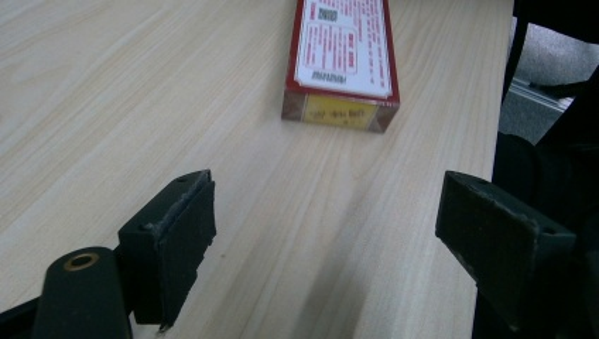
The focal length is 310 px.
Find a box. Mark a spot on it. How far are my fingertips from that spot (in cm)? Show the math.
Where the fingertips would meet: at (327, 187), depth ≈ 11.2 cm
Box: at (342, 91), depth ≈ 15.0 cm
Ahead = object depth - fingertip depth = 15.0 - 11.2 = 3.8 cm
Right of the fingertips ≈ 1.1 cm
Down from the fingertips ≈ -4.5 cm
Total distance = √(ahead² + right² + down²) = √(3.8² + 1.1² + (-4.5)²) = 6.0 cm
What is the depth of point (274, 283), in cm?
12.4
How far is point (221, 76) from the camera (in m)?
0.177
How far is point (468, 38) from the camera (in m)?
0.227
